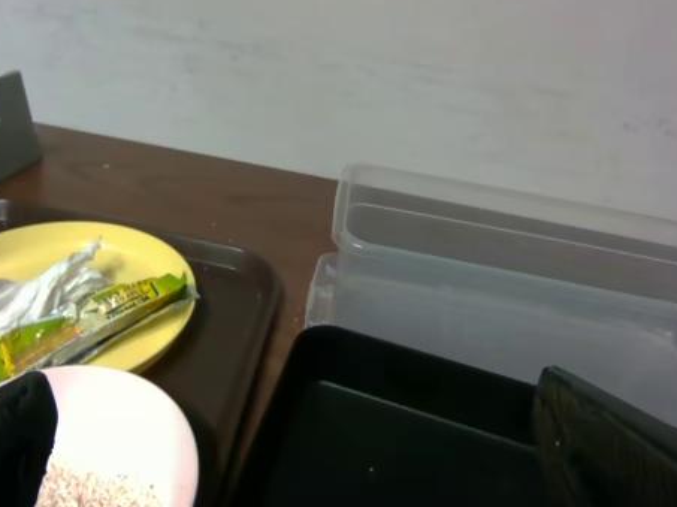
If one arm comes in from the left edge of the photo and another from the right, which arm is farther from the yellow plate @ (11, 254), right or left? Right.
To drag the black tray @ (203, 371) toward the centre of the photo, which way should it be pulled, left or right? Right.
